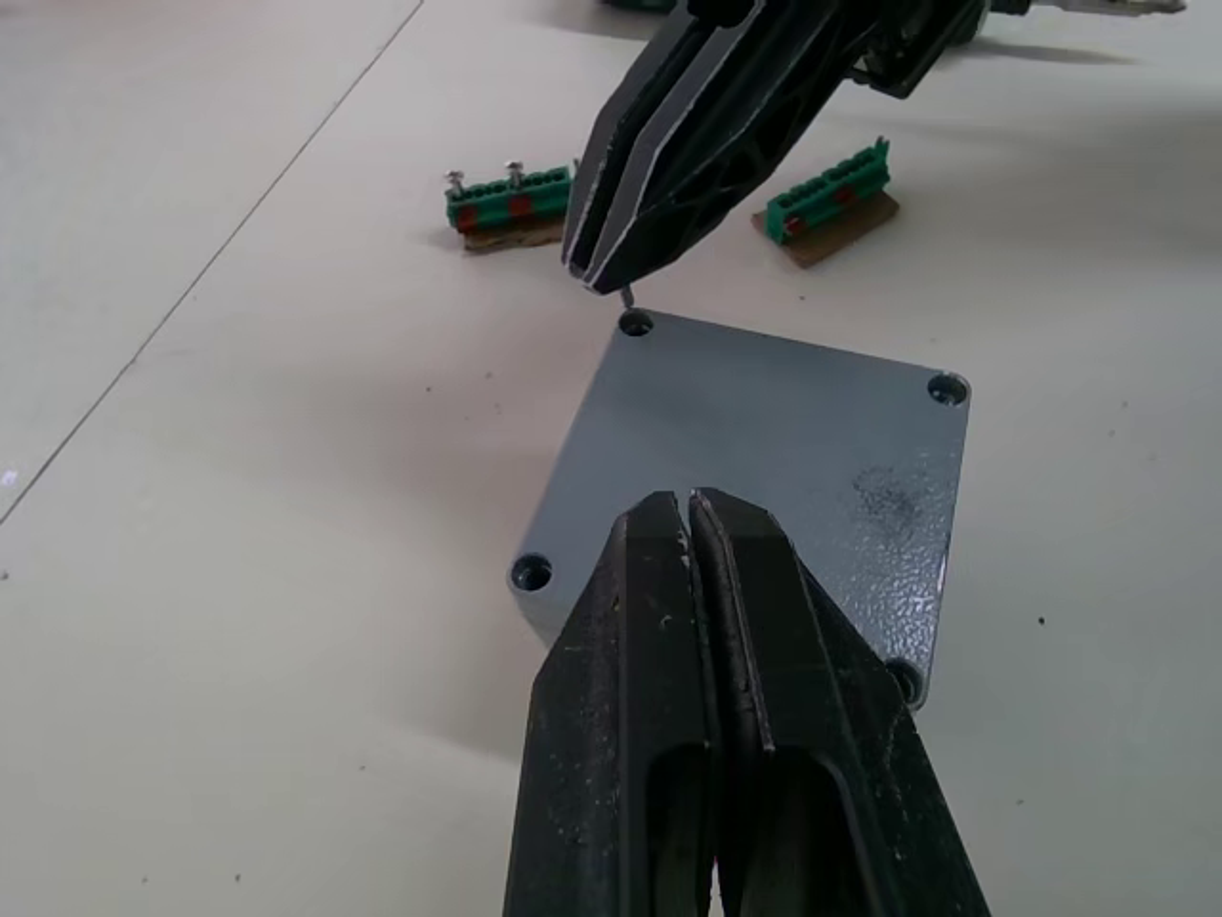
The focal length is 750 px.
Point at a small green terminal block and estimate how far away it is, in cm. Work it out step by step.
Position in the image: (821, 199)
Opposite edges: (766, 229), (887, 160)
Span in the image = √((887 − 766)² + (229 − 160)²) = 139 px
Physical span ≈ 4.6 cm
Distance from the camera = focal length × physical span / span in the image = 750 × 4.6 / 139 = 24.8 cm
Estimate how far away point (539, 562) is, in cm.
14.5
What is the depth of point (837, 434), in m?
0.150
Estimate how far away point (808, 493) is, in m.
0.144
